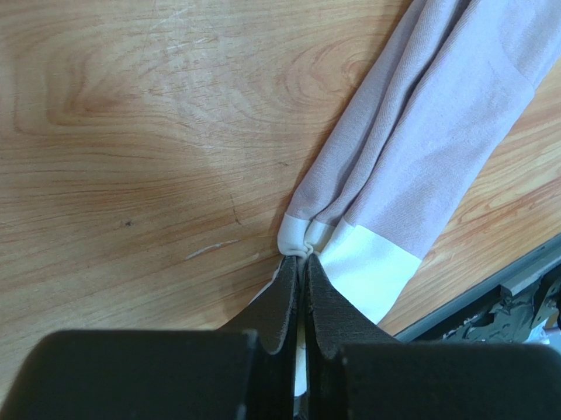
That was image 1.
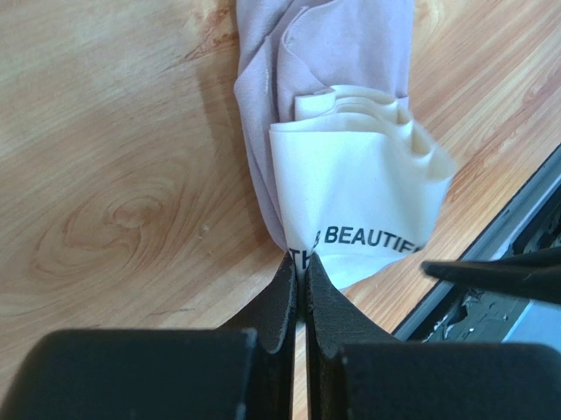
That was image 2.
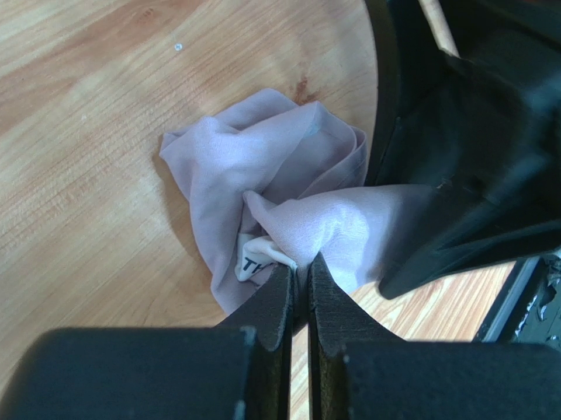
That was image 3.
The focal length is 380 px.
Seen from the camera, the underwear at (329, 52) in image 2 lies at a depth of 0.143m.
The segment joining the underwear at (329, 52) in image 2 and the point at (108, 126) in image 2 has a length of 0.083m.
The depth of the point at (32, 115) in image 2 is 0.104m.
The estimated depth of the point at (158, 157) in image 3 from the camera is 0.154m.
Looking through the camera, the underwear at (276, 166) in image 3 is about 0.170m away.
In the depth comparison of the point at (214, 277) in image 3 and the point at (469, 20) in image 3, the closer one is the point at (469, 20) in image 3.
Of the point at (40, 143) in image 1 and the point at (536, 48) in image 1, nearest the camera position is the point at (40, 143) in image 1.
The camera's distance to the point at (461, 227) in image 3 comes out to 0.131m.
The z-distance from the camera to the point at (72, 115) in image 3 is 0.140m.
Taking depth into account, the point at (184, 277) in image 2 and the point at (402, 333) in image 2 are 0.174m apart.
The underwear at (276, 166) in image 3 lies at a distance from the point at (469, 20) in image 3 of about 0.093m.
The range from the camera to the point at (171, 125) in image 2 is 0.125m.
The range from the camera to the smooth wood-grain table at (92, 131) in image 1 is 0.096m.
